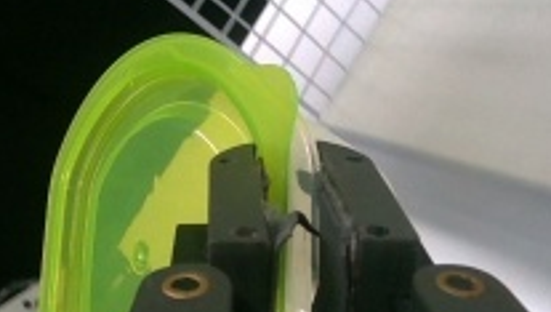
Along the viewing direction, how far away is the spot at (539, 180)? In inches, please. The camera is 11.0 in from the spot at (539, 180).
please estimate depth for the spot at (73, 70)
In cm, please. Depth: 118.3 cm.
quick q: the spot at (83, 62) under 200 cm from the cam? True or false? true
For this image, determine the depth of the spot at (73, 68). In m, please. About 1.182 m.
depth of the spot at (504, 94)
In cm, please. About 31.9 cm.
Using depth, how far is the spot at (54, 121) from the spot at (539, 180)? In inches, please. Looks like 43.0 in.
